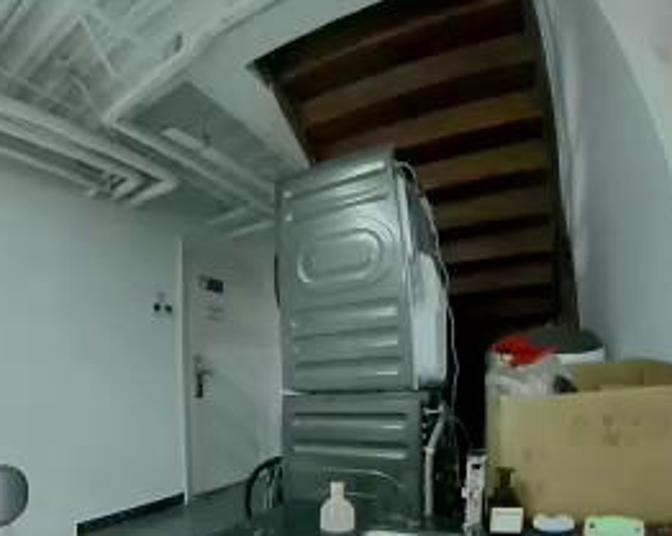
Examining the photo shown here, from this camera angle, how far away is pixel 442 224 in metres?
2.37

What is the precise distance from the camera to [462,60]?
181.0 centimetres

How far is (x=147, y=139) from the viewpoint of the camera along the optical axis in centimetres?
204.8

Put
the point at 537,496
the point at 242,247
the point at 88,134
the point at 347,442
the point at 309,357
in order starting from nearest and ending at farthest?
the point at 537,496 < the point at 347,442 < the point at 309,357 < the point at 88,134 < the point at 242,247

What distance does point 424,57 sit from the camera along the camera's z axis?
1893mm

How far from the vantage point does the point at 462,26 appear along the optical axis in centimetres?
171.4

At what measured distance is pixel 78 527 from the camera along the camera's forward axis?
157.9 centimetres

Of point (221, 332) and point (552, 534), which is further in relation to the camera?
point (221, 332)

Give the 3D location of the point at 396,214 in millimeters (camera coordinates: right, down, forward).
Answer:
(199, -178, 1323)

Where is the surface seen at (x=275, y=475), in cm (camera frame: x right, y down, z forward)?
(-30.9, 114.6, 192.2)

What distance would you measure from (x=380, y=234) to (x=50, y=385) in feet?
6.30

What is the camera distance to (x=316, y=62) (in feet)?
6.15

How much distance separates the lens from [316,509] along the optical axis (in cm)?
88.2

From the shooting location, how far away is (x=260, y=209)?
3116mm

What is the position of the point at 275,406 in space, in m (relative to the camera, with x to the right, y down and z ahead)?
(-0.560, 1.325, 3.530)

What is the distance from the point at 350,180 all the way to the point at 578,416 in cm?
101.6

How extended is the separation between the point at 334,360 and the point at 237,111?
1519 mm

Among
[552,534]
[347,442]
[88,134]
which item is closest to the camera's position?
[552,534]

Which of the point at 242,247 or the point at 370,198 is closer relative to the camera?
the point at 370,198

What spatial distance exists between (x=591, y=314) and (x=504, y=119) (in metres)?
1.23

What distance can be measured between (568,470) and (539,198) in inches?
70.36

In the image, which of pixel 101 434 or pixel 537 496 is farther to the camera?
pixel 101 434

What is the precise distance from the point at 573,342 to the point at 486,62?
1284mm
